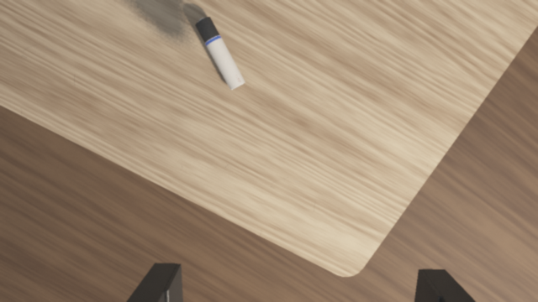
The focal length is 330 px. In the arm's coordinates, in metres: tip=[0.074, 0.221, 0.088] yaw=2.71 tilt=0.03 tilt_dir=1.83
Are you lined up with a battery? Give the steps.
Battery: at (219, 52)
Where the gripper would land: (285, 186)
Error right in the image ~ -0.042 m
Error up in the image ~ 0.089 m
Image right, in the arm's axes = (cos(yaw), sin(yaw)) = (cos(2.71), sin(2.71)) = (-0.908, 0.418)
Image up, in the arm's axes = (-sin(yaw), cos(yaw)) = (-0.418, -0.908)
Move = error right * image right + error up * image up = -0.042 * (-0.908, 0.418) + 0.089 * (-0.418, -0.908) = (0.001, -0.098) m
New position = tip + move = (0.074, 0.221) + (0.001, -0.098) = (0.075, 0.123) m
Length of the move = sqrt(0.001**2 + (-0.098)**2) = 0.098 m
Lined up (within 0.02 m)? 0.098 >= 0.02, so no
